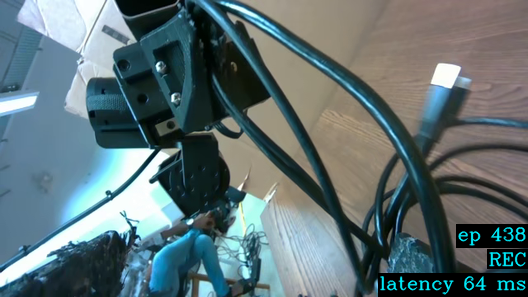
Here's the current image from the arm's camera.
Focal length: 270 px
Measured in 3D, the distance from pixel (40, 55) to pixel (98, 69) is 339.1 cm.
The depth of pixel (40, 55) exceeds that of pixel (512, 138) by 281.4 cm.
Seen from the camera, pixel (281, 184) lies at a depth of 90.0 cm.
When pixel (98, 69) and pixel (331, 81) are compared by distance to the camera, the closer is pixel (98, 69).
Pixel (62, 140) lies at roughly 336.4 cm from the camera.
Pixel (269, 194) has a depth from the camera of 93.4 cm.
